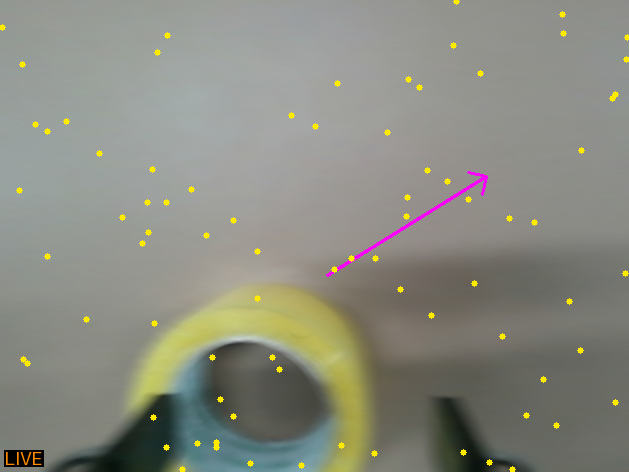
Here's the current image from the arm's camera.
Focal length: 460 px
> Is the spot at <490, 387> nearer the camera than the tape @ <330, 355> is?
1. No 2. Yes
1.
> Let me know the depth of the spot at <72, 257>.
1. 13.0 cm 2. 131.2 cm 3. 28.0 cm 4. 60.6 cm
3.
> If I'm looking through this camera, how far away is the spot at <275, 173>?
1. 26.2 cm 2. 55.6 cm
1.
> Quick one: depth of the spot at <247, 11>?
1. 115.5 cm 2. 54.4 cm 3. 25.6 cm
3.
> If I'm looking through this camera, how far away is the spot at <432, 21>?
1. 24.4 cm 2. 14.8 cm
1.
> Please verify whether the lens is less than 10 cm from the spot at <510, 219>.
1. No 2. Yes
1.
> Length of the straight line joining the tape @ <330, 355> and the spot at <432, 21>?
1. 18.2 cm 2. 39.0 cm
1.
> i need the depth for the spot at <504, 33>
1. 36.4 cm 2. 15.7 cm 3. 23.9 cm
3.
